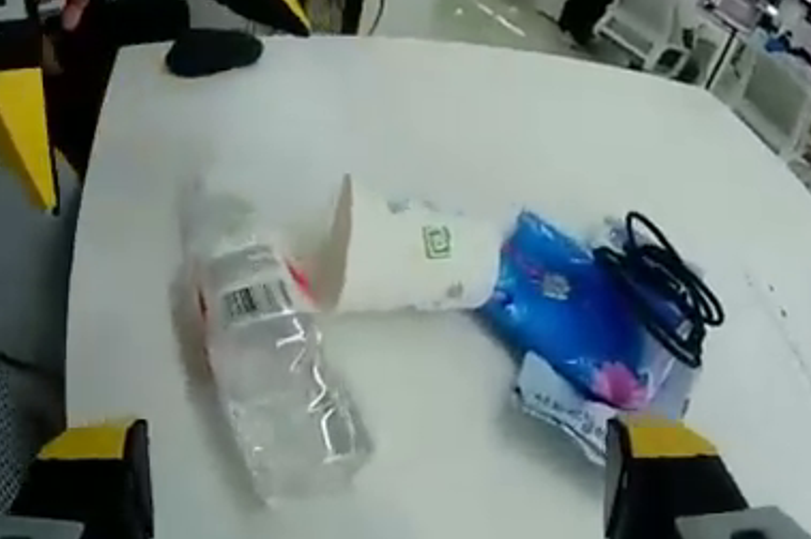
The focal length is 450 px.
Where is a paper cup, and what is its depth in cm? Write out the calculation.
Location: (394, 255)
Edges: (395, 308), (427, 206)
Size in pixels = sqrt((427 - 395)^2 + (308 - 206)^2) = 107 px
Actual size: about 5.5 cm
Depth = focal length * actual size / size in pixels = 450 * 5.5 / 107 = 23.1 cm
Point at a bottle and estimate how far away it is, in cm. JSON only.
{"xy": [251, 304], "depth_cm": 17.7}
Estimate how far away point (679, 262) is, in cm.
21.5
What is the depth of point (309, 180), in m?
0.321
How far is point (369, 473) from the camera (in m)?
0.186
